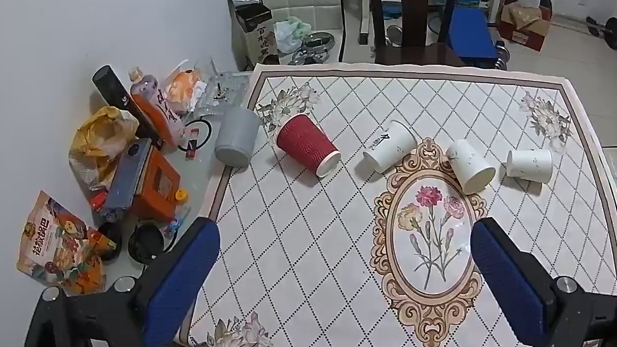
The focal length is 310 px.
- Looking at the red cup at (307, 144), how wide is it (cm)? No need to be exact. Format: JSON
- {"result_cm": 7}
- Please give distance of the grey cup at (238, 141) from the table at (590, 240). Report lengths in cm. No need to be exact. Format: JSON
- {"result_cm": 74}
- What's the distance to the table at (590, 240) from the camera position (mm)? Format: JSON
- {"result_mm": 431}
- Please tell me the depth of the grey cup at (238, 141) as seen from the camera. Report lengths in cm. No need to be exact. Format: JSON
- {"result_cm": 57}
